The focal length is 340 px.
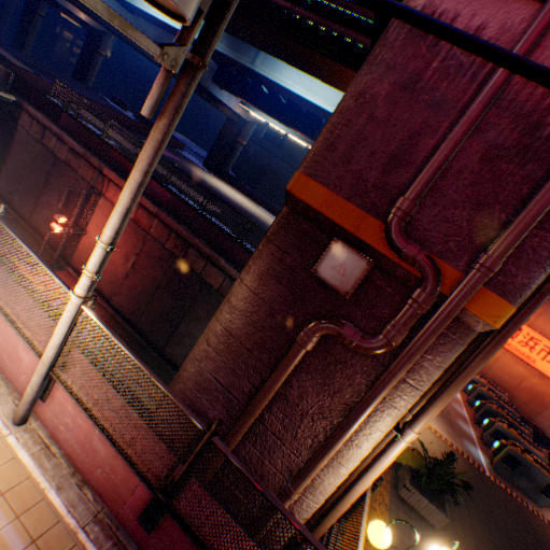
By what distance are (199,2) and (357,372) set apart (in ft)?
14.9

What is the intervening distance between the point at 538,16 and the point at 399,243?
265 centimetres

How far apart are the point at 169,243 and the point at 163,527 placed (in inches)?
535

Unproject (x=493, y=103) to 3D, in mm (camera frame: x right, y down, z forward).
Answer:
(2478, -1965, 4047)

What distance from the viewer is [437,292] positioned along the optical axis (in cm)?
424

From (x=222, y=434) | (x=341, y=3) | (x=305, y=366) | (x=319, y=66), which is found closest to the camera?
(x=305, y=366)

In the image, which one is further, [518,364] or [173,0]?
[518,364]

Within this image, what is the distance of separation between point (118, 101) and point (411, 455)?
50951 millimetres

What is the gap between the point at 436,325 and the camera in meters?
4.20

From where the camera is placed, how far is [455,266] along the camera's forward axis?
433cm

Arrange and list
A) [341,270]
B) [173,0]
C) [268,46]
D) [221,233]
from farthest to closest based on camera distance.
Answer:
[221,233] > [268,46] > [341,270] > [173,0]

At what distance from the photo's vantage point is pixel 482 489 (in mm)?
11366

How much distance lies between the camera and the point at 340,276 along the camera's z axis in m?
4.67

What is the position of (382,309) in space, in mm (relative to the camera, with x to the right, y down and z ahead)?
(1405, 444, 4710)

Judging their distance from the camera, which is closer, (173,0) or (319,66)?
(173,0)

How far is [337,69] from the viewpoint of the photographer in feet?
29.2

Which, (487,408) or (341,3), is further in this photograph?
(487,408)

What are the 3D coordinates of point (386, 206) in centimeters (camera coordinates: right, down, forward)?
(142, -90, 452)

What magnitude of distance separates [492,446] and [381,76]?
14012mm

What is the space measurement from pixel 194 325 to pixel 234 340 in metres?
11.6

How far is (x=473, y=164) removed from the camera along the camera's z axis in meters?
4.17

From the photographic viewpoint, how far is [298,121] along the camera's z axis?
2561 centimetres

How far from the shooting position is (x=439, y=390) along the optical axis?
502 centimetres
